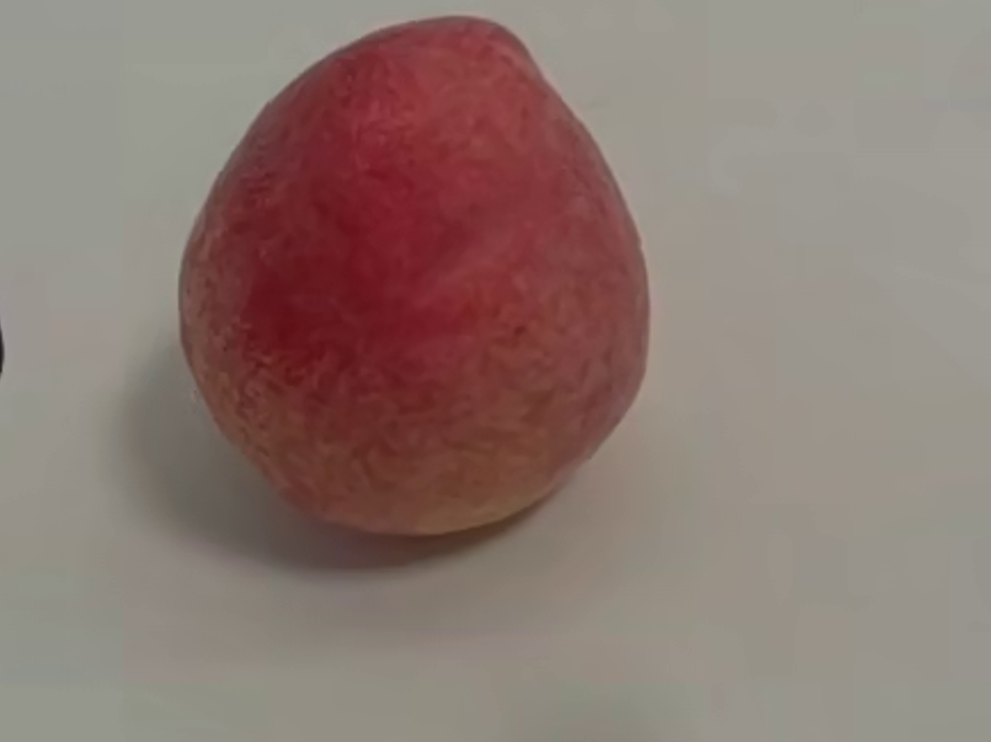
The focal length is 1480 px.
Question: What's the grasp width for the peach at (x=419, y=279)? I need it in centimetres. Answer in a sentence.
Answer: The physical width of the peach at (x=419, y=279) comes out to 7.0 cm.

